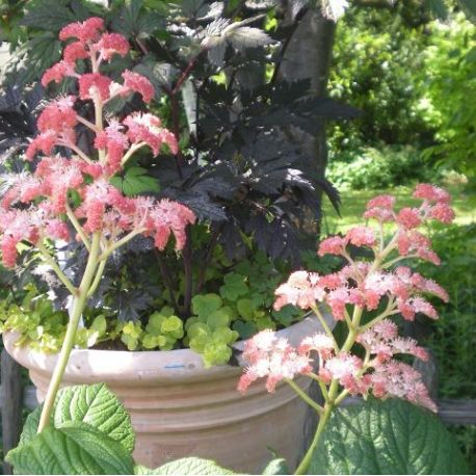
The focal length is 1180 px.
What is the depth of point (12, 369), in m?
2.53
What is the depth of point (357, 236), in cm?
140.2
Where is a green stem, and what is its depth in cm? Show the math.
Location: (71, 332)
Edge pixels: (40, 431), (100, 234)
Size in pixels = sqrt((100 - 40)**2 + (431 - 234)**2) = 206 px
Actual size ~ 22.3 cm
Distance = focal length * actual size / size in pixels = 1180 * 22.3 / 206 = 127.7 cm
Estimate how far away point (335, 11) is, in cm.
175.2
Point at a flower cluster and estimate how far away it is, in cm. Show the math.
Location: (355, 300)
Edge pixels: (272, 388), (443, 190)
Size in pixels = sqrt((443 - 272)**2 + (388 - 190)**2) = 262 px
Actual size ~ 30.6 cm
Distance = focal length * actual size / size in pixels = 1180 * 30.6 / 262 = 137.8 cm
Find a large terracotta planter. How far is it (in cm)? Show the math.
Location: (187, 401)
Edge pixels: (6, 348), (302, 429)
Size in pixels = sqrt((302 - 6)**2 + (429 - 348)**2) = 307 px
Actual size ~ 50.9 cm
Distance = focal length * actual size / size in pixels = 1180 * 50.9 / 307 = 195.6 cm
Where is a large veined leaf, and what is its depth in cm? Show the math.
Location: (87, 413)
Edge pixels: (31, 413), (129, 417)
Size in pixels = sqrt((129 - 31)**2 + (417 - 413)**2) = 98 px
Actual size ~ 11.5 cm
Distance = focal length * actual size / size in pixels = 1180 * 11.5 / 98 = 138.5 cm
